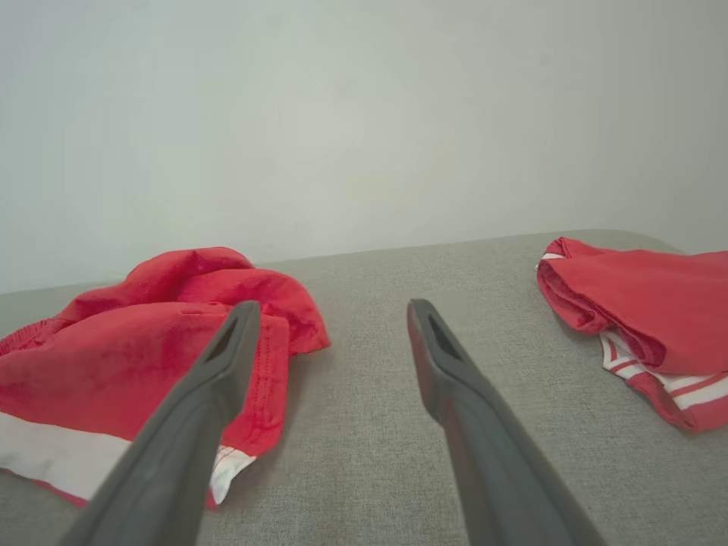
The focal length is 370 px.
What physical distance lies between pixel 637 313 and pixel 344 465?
219mm

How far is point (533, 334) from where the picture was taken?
0.949 feet

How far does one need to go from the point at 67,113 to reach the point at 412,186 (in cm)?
56.0

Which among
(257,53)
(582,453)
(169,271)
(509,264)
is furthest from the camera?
(257,53)

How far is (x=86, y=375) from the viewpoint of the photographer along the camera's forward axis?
234mm

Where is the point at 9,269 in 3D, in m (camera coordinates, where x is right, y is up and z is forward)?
(-0.702, 0.009, 0.683)

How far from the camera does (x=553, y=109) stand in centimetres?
56.2

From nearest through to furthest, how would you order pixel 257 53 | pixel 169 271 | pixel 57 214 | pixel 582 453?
pixel 582 453, pixel 169 271, pixel 257 53, pixel 57 214

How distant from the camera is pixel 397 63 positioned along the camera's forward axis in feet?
1.777

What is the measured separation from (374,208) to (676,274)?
0.415m

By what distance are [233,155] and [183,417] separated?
594mm

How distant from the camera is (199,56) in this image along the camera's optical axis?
1.773 ft

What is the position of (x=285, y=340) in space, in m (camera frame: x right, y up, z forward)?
(-0.055, -0.047, 0.254)

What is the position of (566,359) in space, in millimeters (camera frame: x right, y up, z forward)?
(144, -61, 262)

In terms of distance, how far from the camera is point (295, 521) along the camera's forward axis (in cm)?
18.2

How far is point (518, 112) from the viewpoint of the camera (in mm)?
565

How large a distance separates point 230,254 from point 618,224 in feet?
2.052

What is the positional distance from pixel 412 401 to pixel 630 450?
123 millimetres

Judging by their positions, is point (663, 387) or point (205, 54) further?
point (205, 54)

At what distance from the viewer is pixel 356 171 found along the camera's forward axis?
1.973ft

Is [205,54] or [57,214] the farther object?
[57,214]

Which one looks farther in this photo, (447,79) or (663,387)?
(447,79)

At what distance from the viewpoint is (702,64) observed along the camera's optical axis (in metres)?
0.533
